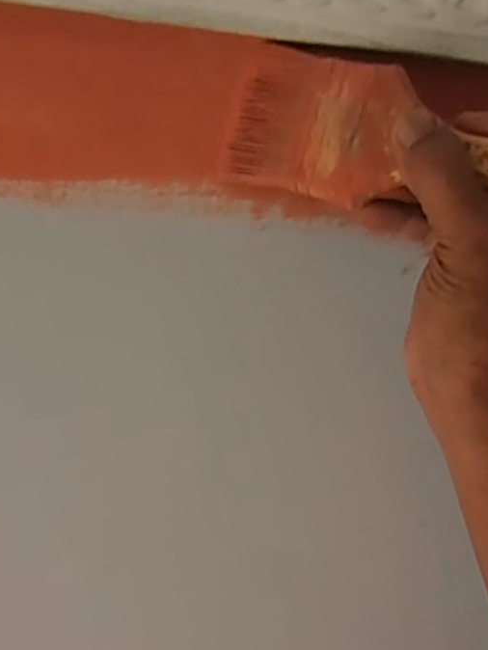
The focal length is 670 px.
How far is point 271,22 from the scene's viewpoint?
339 mm

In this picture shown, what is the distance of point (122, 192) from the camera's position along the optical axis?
371 millimetres

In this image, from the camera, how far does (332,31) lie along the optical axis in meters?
0.339

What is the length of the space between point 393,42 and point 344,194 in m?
0.077

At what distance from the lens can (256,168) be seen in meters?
0.346

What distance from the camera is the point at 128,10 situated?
1.144ft

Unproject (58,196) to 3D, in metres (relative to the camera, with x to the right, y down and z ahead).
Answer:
(-0.100, -0.067, 0.373)

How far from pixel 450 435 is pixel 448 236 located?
9.1 centimetres

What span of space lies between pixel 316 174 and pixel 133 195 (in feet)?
0.339

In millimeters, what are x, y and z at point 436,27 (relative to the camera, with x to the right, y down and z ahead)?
(88, -134, 327)

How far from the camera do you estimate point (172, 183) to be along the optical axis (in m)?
0.368

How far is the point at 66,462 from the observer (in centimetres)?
64.1

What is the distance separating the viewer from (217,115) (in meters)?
0.355

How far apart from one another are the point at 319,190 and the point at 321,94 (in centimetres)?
4.3

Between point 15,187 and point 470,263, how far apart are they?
0.242 m

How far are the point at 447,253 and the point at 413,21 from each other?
0.120 meters

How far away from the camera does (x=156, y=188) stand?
0.370m

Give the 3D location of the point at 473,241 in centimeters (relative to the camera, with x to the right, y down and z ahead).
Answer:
(9.1, -3.1, 27.1)
